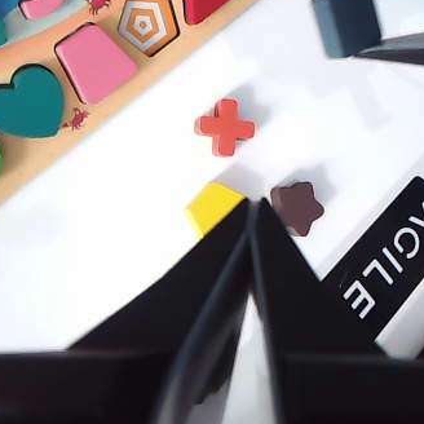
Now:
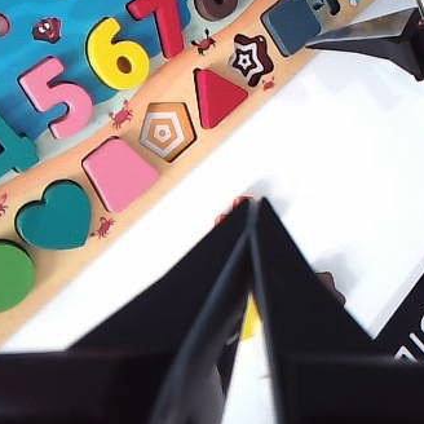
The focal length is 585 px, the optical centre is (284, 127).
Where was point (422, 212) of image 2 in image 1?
[407, 130]
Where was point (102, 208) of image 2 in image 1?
[76, 99]
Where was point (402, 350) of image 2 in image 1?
[374, 263]
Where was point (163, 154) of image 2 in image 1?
[143, 47]
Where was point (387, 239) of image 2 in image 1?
[369, 154]
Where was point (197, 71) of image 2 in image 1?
out of view
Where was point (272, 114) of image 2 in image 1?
[260, 15]
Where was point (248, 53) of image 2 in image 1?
out of view
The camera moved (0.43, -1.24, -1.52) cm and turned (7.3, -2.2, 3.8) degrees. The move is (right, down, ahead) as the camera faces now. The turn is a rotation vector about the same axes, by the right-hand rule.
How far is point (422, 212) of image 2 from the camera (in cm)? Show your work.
In image 1: (407, 130)
Lens distortion: small
Without the rotation = (407, 130) rotated by (-7.3, 2.2, -3.8) degrees = (434, 196)
Shift in y = 196 - 212 = -16 px
Pixels from centre = 196 - 127 = 69 px
Depth = (focal length × move down - pixels from centre × move ahead) / shift = (585 × (-1.24) - 69 × (-1.52)) / (-16) = (-725.4 - (-104.88)) / (-16) = -620.52 / (-16) = 38.8 cm
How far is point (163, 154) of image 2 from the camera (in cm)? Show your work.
In image 1: (143, 47)
Lens distortion: small
Without the rotation = (143, 47) rotated by (-7.3, 2.2, -3.8) degrees = (165, 131)
Shift in y = 131 - 154 = -23 px
Pixels from centre = 131 - 127 = 4 px
Depth = (focal length × move down - pixels from centre × move ahead) / shift = (585 × (-1.24) - 4 × (-1.52)) / (-23) = (-725.4 - (-6.08)) / (-23) = -719.32 / (-23) = 31.3 cm
